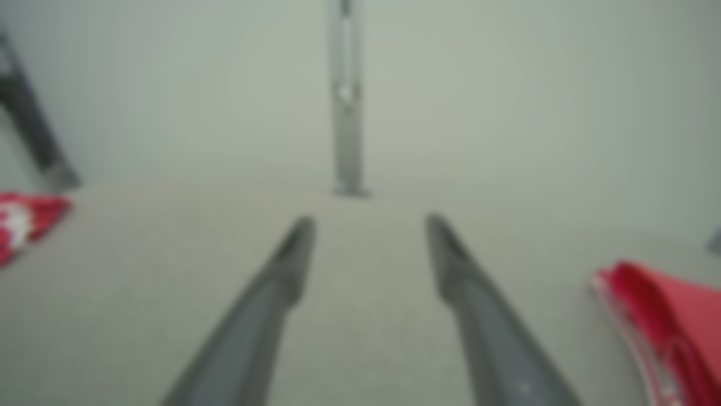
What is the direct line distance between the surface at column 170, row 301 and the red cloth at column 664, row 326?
399 millimetres
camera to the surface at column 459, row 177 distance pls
703 millimetres
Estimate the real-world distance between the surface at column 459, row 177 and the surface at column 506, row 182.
111 millimetres
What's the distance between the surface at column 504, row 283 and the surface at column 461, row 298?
228 millimetres
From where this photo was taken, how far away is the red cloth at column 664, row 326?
190 millimetres
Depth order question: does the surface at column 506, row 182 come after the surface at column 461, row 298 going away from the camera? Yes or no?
yes
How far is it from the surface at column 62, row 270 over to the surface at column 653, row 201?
1084 millimetres
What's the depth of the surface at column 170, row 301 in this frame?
249 millimetres
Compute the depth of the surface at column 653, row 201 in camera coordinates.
636 millimetres
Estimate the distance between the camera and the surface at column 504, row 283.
269 millimetres
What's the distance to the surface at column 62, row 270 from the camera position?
286 millimetres
